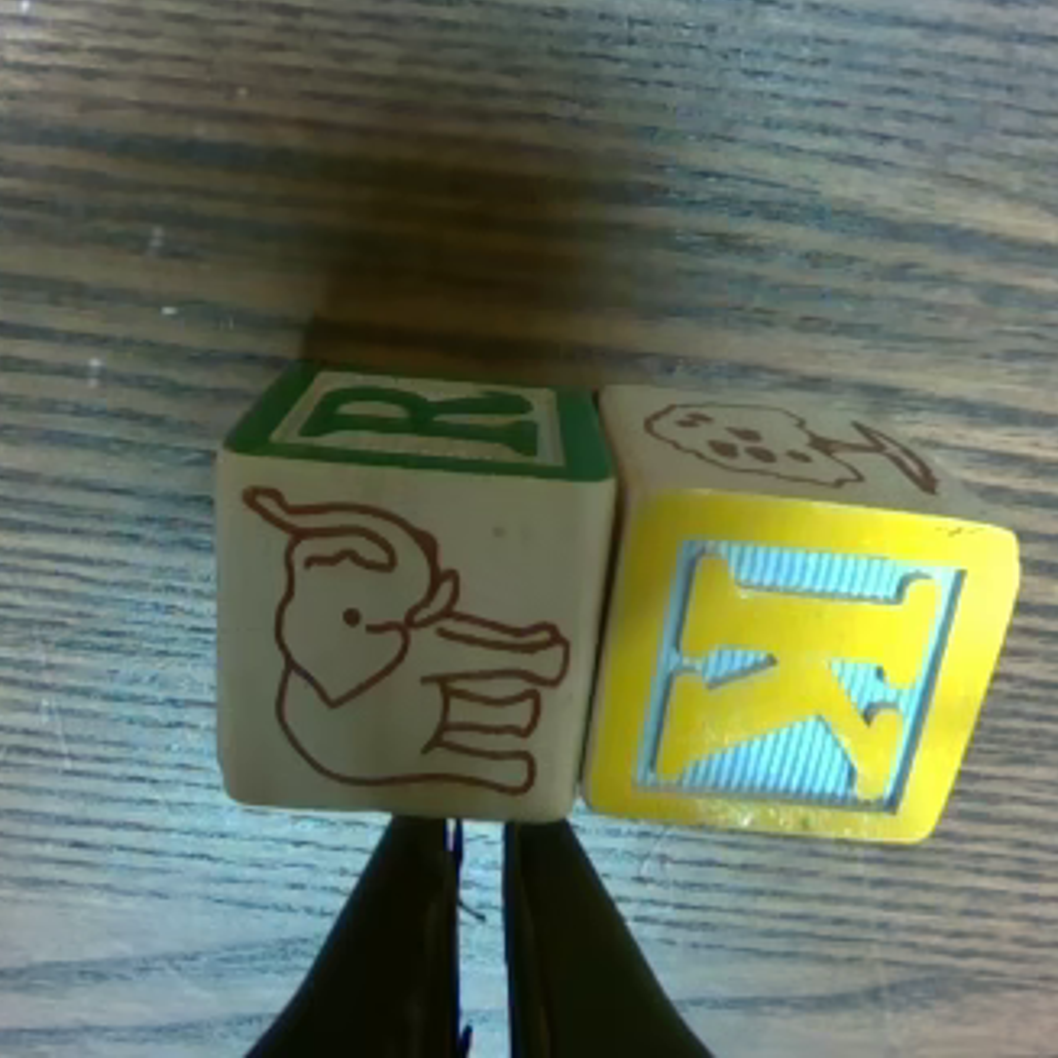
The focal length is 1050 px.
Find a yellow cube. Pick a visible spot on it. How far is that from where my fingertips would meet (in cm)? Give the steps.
Where the fingertips would meet: at (509, 857), depth ≈ 9.5 cm
Yellow cube: at (820, 567), depth ≈ 8.0 cm
Ahead = object depth − fingertip depth = 8.0 − 9.5 = -1.5 cm
Right of the fingertips ≈ 2.4 cm
Down from the fingertips ≈ -2.7 cm
Straight-line distance = √(ahead² + right² + down²) = √((-1.5)² + 2.4² + (-2.7)²) = 3.9 cm
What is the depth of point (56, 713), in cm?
11.7
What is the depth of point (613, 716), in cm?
8.3
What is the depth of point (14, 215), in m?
0.10
